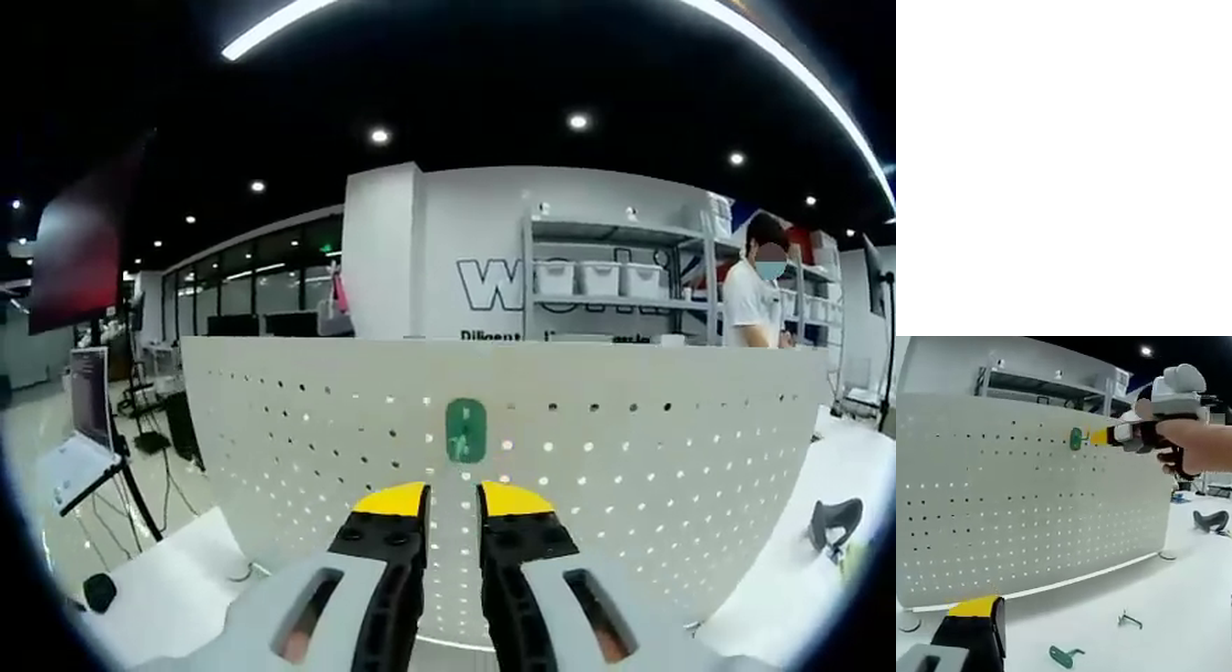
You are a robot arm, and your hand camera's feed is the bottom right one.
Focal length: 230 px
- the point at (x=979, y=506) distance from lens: 38.1 centimeters
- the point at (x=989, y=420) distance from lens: 35.4 centimeters
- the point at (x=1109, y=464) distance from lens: 49.8 centimeters
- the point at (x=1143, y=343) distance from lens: 288.9 centimeters
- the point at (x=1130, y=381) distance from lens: 366.0 centimeters
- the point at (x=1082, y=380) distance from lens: 313.3 centimeters
